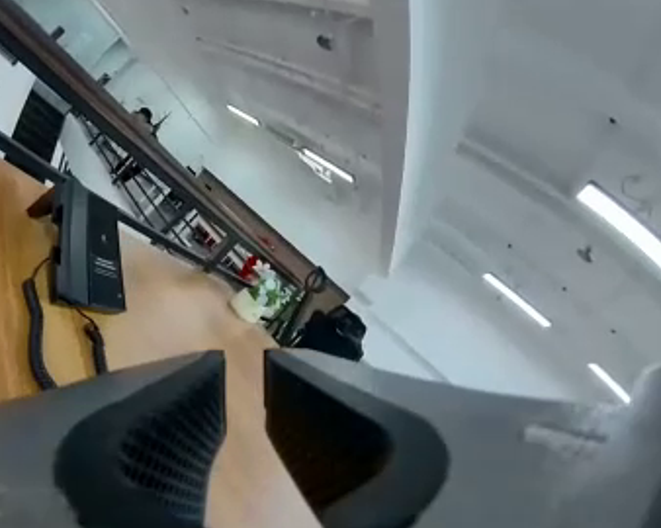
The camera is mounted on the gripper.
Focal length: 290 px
- How much more distant than the spot at pixel (x=276, y=464) is the spot at pixel (x=439, y=264)? A rough figure will do. Write numbers in words.
- Four hundred ninety centimetres
- how much deeper in the frame is the spot at pixel (x=423, y=261) than the spot at pixel (x=478, y=243)
A rough figure will do. Write numbers in words.
- Seventy-one centimetres
- If I'm looking through this camera, how far away is the spot at pixel (x=503, y=249)? A rough figure will do. Write numbers in words.
- Four hundred thirty-eight centimetres
- Please estimate how far the spot at pixel (x=478, y=243) lies from the spot at pixel (x=423, y=261). A rough figure will do. Write numbers in words.
- One hundred one centimetres
- quick q: the spot at pixel (x=34, y=382) under 10 centimetres from the cam?
- Nope
